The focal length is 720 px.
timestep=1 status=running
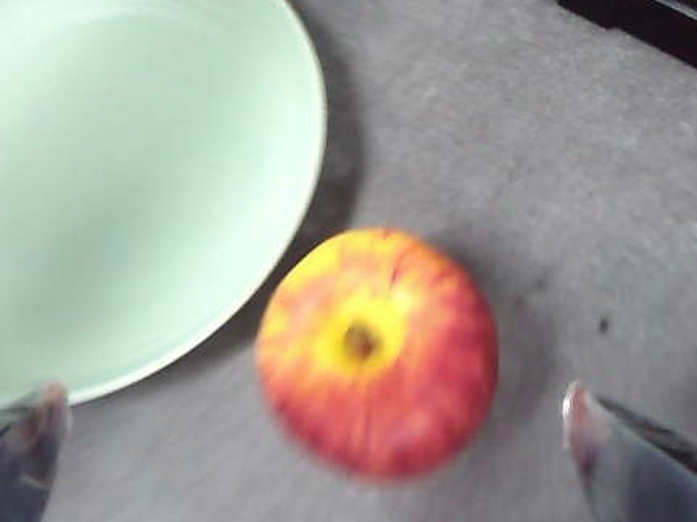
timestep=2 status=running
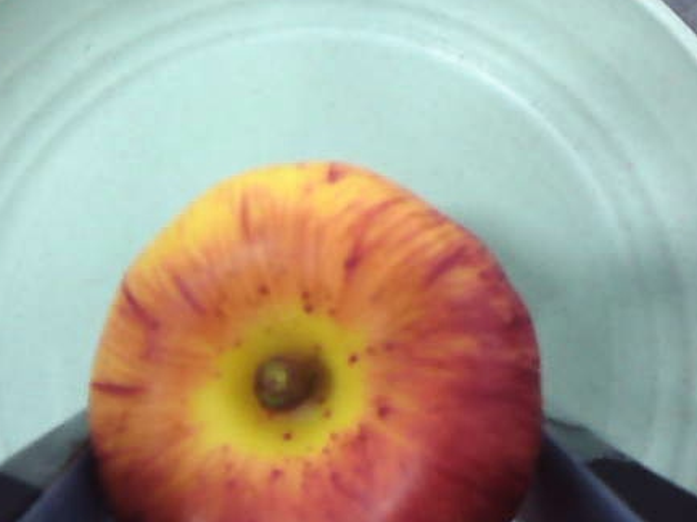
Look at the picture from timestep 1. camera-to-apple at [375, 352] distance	19.7 centimeters
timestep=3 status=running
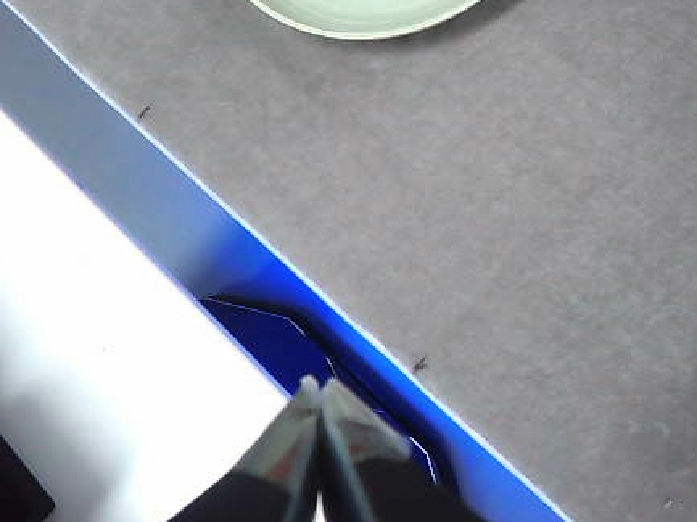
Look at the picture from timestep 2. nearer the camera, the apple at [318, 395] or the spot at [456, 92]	the apple at [318, 395]
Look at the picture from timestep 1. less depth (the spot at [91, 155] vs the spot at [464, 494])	the spot at [464, 494]
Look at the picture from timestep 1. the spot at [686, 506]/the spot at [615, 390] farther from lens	the spot at [615, 390]
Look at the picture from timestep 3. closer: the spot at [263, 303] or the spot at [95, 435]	the spot at [95, 435]
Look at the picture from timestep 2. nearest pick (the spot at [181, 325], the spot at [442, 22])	the spot at [181, 325]
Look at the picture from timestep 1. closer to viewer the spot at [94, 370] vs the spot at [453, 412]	the spot at [453, 412]
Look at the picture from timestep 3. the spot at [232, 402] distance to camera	38.1 centimeters
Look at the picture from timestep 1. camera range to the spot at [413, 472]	19.2 centimeters
